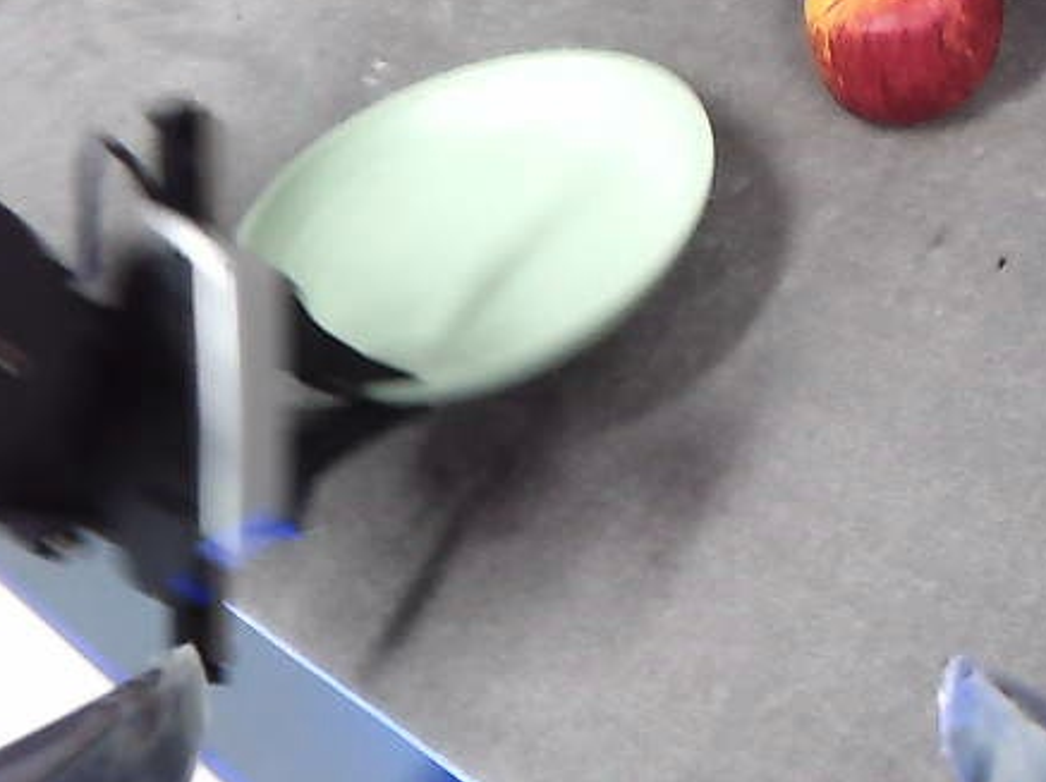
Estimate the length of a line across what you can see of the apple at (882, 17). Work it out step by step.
True size ≈ 6.6 cm
Edges: (805, 17), (1001, 17)
Size in the image = 1001 − 805 = 196 px
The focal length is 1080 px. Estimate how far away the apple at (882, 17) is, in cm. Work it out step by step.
Depth = focal length × true size / size in the image = 1080 × 6.6 / 196 = 36.4 cm
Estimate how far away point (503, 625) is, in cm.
38.7
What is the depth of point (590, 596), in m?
0.38
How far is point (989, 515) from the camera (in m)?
0.35
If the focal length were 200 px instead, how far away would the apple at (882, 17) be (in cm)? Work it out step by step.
Depth = focal length × true size / size in the image = 200 × 6.6 / 196 = 6.7 cm
